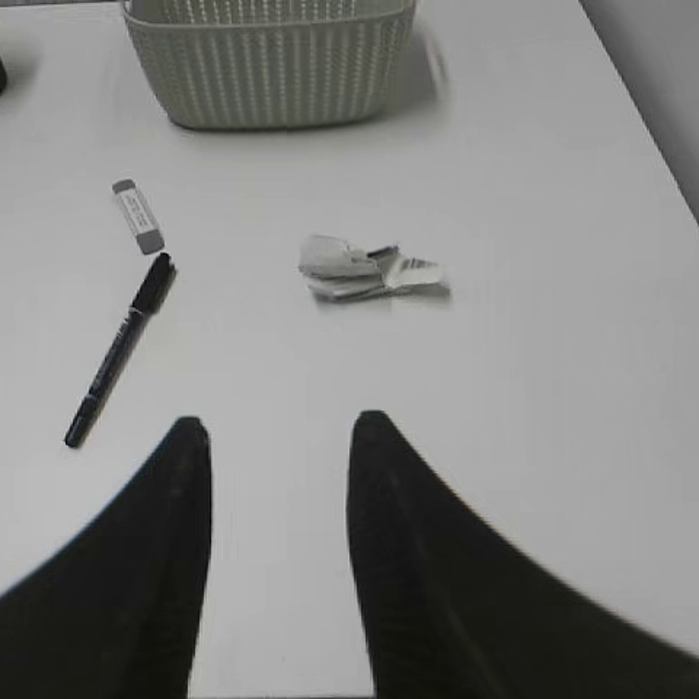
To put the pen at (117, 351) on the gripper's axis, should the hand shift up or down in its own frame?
Down
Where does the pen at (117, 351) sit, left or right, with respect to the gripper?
Left
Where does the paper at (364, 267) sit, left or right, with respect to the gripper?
Right
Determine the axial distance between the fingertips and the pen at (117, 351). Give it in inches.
Roughly 10 in
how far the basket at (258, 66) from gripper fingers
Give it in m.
Roughly 0.40 m
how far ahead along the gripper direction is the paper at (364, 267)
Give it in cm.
Roughly 28 cm
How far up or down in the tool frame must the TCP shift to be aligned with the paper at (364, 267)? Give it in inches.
Down by 3 in
